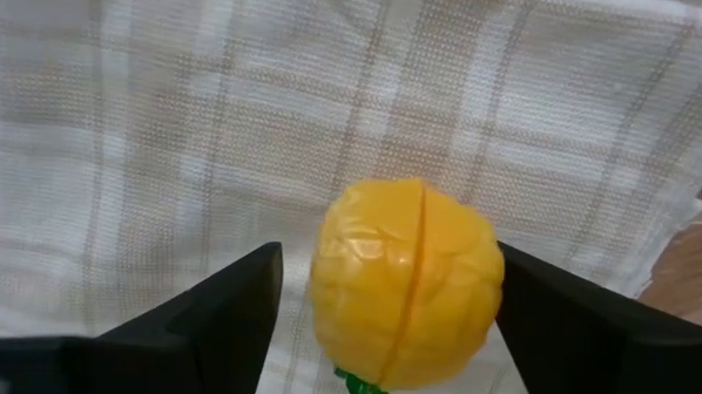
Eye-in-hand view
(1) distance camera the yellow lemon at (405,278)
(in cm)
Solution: 7.9 cm.
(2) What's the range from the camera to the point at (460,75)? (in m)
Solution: 0.107 m.
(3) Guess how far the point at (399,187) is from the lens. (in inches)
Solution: 3.7 in.
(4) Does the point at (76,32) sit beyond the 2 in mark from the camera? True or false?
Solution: True.
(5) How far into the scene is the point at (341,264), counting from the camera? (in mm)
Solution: 83 mm.
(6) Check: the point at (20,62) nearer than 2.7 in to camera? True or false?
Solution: False.
